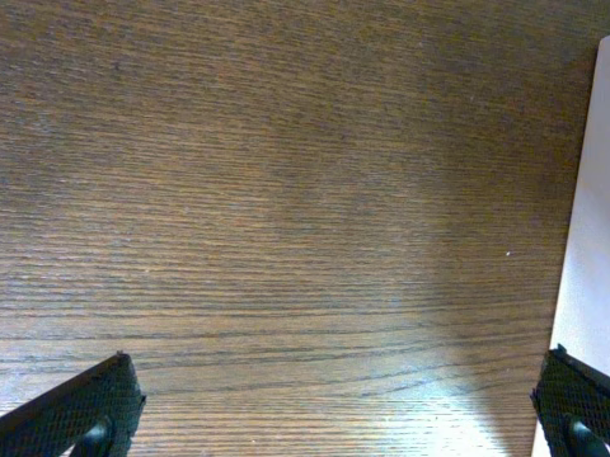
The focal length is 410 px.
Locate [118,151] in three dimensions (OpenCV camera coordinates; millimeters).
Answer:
(-61, -25, 141)

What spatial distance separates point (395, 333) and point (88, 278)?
0.11 meters

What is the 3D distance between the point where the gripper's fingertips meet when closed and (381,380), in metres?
0.07

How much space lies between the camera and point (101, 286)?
0.477ft

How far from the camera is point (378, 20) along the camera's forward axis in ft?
0.47

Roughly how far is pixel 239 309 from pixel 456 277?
0.08 metres

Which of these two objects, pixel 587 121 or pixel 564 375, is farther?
pixel 587 121

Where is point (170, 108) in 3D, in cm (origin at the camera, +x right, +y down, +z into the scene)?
(-4.4, -4.0, 14.1)

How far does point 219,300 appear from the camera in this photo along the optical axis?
150 mm

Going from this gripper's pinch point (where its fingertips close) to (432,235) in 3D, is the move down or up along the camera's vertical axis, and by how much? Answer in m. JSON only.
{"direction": "up", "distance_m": 0.031}

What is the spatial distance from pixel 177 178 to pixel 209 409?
3.32 inches

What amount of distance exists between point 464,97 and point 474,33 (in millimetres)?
23

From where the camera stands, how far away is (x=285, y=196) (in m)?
0.15

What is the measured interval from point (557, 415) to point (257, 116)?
12.1 cm

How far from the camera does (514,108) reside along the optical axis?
0.15 meters

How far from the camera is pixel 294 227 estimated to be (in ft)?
0.49

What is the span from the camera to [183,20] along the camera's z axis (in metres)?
0.14

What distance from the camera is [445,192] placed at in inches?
6.01

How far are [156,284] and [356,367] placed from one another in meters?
0.08

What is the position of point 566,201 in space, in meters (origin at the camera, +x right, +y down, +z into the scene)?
(0.106, -0.011, 0.158)

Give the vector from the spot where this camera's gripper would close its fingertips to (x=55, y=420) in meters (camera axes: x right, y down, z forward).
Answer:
(-0.050, -0.002, -0.022)

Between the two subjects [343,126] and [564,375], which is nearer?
[564,375]

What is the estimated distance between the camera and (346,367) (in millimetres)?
157

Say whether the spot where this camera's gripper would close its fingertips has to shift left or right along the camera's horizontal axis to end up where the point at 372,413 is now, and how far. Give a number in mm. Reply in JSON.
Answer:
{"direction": "right", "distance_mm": 19}

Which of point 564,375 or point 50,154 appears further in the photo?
point 50,154
